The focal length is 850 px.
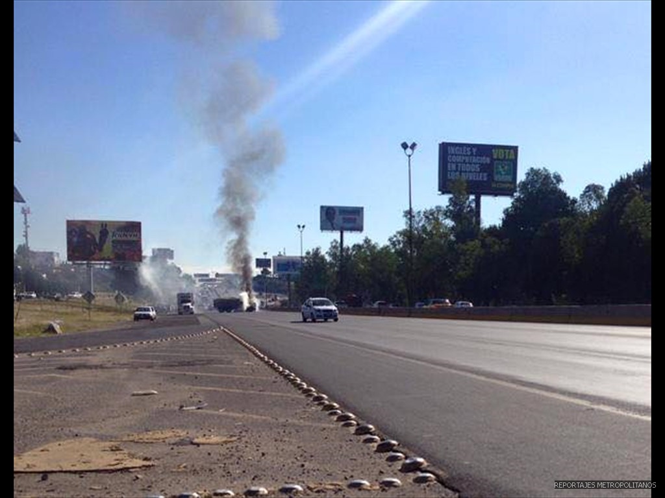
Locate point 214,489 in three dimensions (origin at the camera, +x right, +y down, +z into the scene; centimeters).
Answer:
(-103, 210, 738)

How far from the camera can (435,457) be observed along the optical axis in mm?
8734

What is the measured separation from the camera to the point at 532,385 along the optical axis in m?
14.9

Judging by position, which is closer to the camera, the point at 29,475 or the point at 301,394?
the point at 29,475

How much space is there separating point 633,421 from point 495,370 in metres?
7.30

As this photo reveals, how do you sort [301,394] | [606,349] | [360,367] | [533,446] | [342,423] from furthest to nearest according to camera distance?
[606,349], [360,367], [301,394], [342,423], [533,446]

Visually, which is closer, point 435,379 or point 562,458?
point 562,458

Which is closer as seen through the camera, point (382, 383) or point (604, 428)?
point (604, 428)

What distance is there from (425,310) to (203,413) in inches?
2210

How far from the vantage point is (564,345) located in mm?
25703

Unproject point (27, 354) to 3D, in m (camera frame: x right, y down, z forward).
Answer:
(-9.74, 3.37, 27.02)

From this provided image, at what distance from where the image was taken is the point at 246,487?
24.4ft

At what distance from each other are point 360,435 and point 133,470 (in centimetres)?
302

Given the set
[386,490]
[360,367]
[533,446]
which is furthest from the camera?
[360,367]

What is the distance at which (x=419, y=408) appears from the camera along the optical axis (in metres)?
12.3

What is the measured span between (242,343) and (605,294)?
45.0m

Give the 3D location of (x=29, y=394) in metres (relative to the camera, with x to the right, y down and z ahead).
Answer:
(-5.35, 2.58, 14.95)

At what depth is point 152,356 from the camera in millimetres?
24969

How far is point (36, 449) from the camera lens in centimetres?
936

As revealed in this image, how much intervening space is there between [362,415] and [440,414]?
1110mm

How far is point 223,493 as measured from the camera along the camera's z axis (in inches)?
283

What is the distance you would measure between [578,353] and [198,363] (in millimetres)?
9993

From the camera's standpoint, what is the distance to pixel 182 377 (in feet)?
59.0
